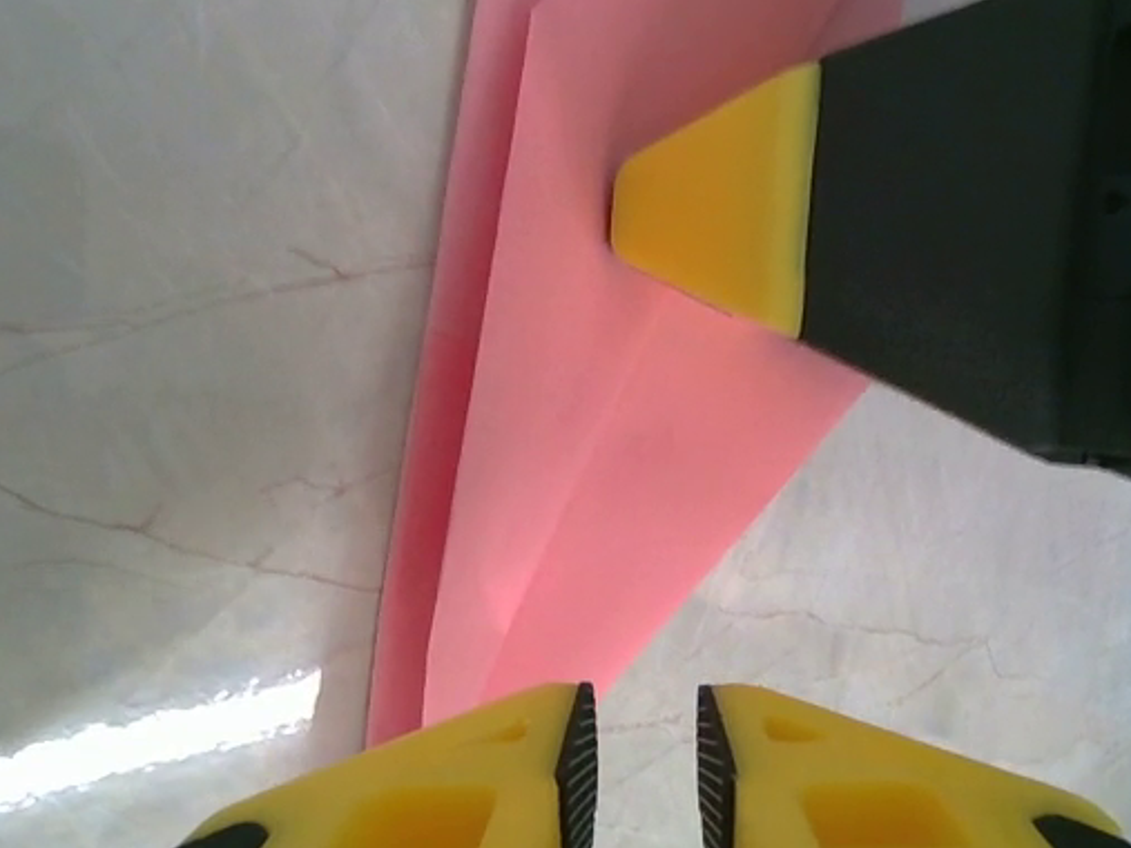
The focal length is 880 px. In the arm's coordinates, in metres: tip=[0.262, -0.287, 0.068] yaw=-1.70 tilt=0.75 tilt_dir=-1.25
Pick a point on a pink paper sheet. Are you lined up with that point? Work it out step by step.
Pink paper sheet: at (603, 431)
Spot straight below the gripper: (430, 595)
Gap right in the image ≈ 0.032 m
Gap up in the image ≈ 0.021 m
Image right, in the arm's axes = (cos(yaw), sin(yaw)) = (cos(-1.70), sin(-1.70)) = (-0.129, -0.992)
Image up, in the arm's axes = (-sin(yaw), cos(yaw)) = (0.992, -0.129)
Move = gap right × image right + gap up × image up = 0.032 × (-0.129, -0.992) + 0.021 × (0.992, -0.129) = (0.017, -0.034) m
Goal = tip + move = (0.262, -0.287) + (0.017, -0.034) = (0.279, -0.321) m
Length of the move = √(0.017² + (-0.034)²) = 0.038 m
Lined up (within 0.02 m)? 0.038 ≥ 0.02, so no
